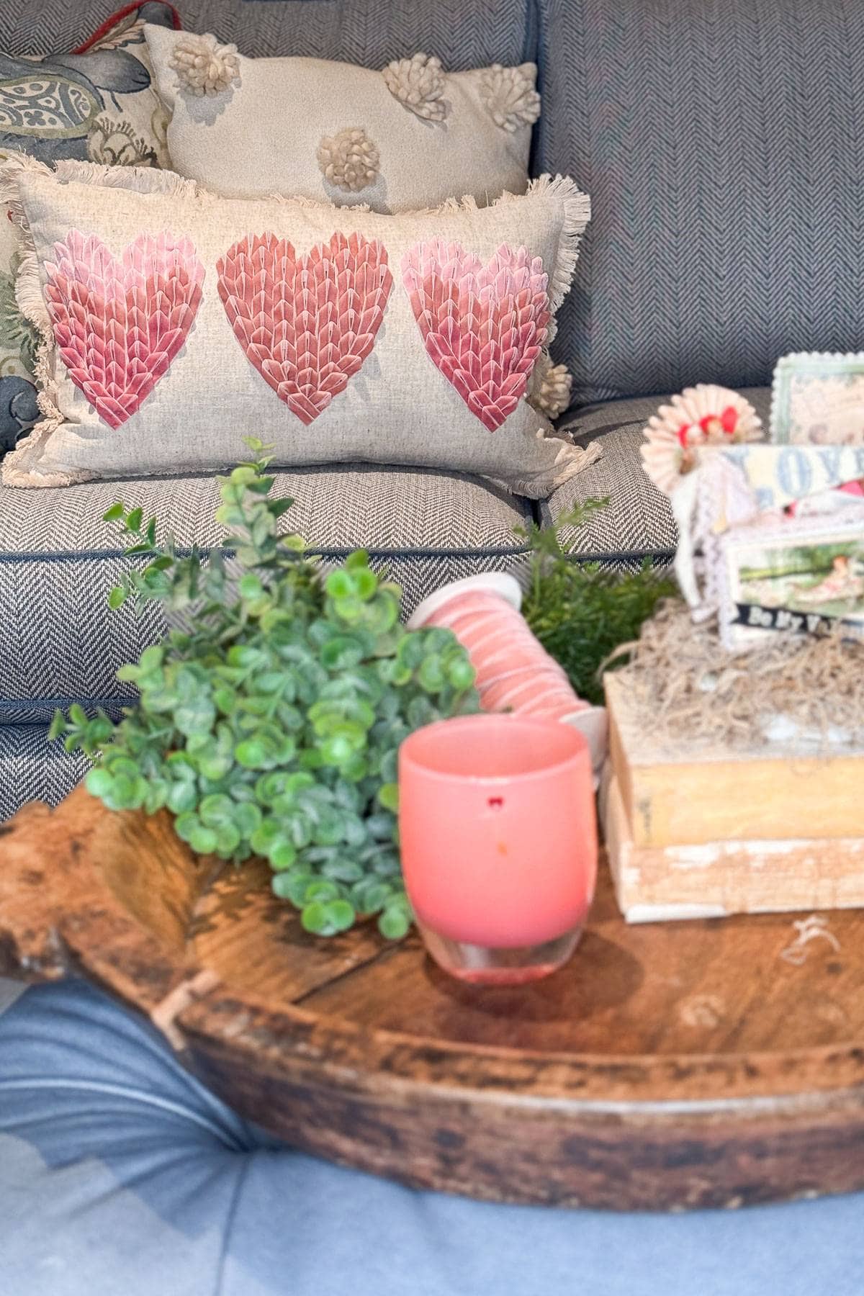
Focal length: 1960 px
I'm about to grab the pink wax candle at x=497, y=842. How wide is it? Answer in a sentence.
The breadth of the pink wax candle at x=497, y=842 is about 8.2 cm.
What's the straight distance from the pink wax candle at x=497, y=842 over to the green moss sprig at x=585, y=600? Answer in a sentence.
The Euclidean distance from the pink wax candle at x=497, y=842 to the green moss sprig at x=585, y=600 measures 21.2 cm.
